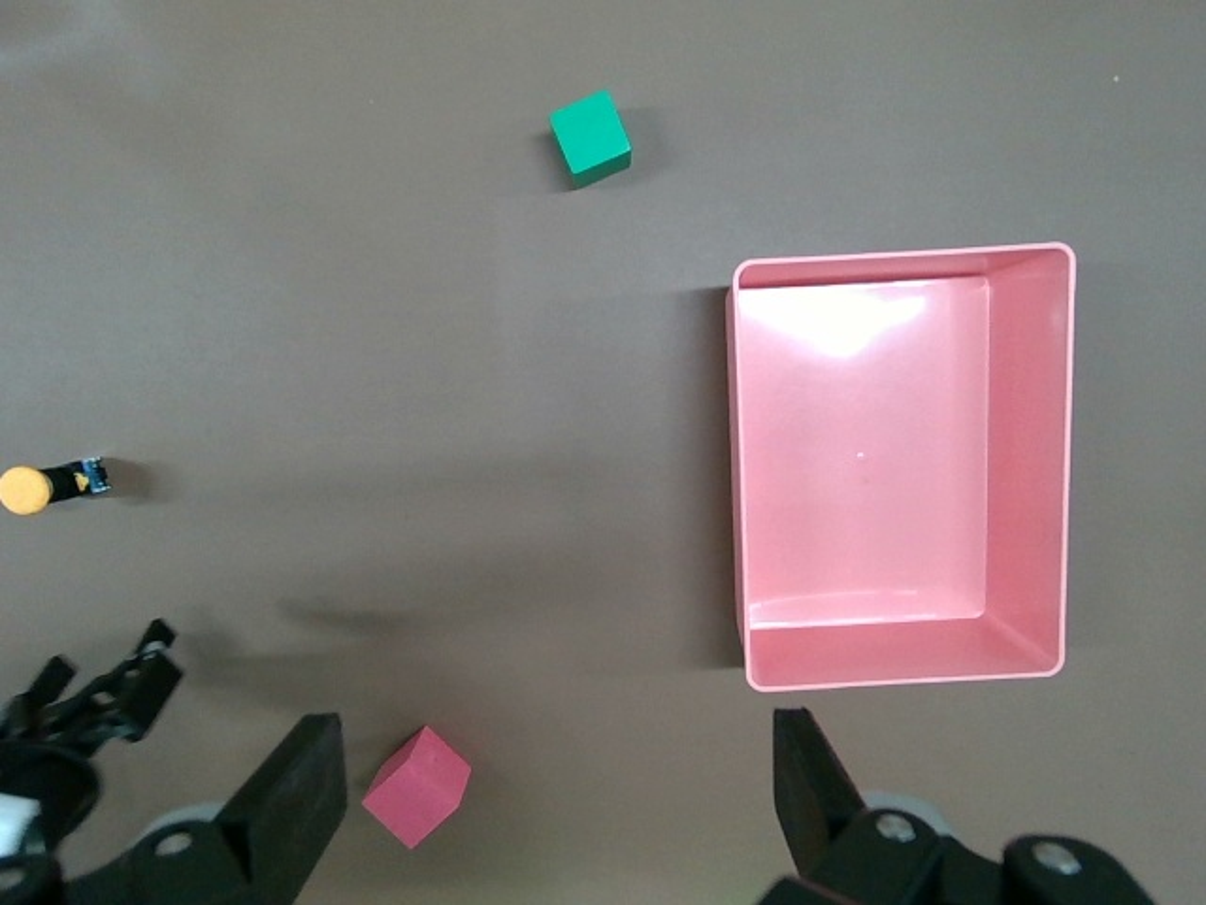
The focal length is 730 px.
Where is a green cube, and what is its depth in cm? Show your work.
Position in the image: (588, 127)
Edges: (577, 101), (606, 174)
Size in pixels = sqrt((606 - 577)^2 + (174 - 101)^2) = 79 px
Real size ≈ 5.8 cm
Depth = focal length * real size / size in pixels = 730 * 5.8 / 79 = 53.6 cm
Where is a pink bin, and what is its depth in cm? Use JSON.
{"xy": [901, 381], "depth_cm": 62.0}
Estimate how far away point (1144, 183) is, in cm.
59.4
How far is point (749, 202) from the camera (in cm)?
60.3
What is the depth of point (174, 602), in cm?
65.8
